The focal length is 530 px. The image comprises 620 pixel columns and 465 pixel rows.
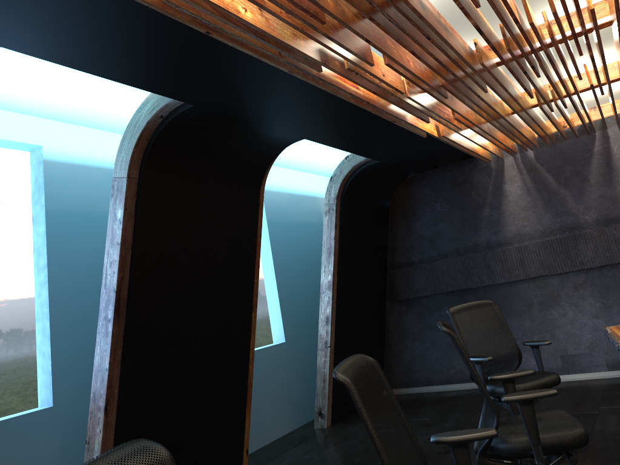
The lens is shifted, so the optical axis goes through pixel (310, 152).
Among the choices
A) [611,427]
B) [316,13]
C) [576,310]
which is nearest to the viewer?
[316,13]

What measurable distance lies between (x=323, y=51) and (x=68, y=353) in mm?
3378

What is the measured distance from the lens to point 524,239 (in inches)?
281

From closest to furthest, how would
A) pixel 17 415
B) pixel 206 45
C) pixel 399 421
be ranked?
1. pixel 399 421
2. pixel 206 45
3. pixel 17 415

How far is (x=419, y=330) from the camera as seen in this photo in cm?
772

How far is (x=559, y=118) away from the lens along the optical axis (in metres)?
7.12

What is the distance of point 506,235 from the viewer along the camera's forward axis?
7.26m

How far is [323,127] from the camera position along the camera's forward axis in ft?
16.4

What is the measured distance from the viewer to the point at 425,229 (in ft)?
25.8

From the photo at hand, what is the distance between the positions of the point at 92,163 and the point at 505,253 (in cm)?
535

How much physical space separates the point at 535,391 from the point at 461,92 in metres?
2.32

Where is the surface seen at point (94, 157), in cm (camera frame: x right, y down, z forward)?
(-217, 5, 534)

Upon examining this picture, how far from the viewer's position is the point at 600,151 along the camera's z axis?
680 centimetres

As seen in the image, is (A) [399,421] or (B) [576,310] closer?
(A) [399,421]

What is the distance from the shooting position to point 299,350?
7270mm

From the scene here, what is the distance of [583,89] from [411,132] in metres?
1.81

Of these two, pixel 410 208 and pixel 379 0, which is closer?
pixel 379 0

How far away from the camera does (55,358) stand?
174 inches

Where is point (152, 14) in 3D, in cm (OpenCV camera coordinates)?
(-81, -71, 273)

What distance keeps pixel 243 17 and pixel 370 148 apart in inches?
139

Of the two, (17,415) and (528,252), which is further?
(528,252)

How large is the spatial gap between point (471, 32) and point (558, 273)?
3.76m

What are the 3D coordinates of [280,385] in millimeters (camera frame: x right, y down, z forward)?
(-379, 2947, 6712)
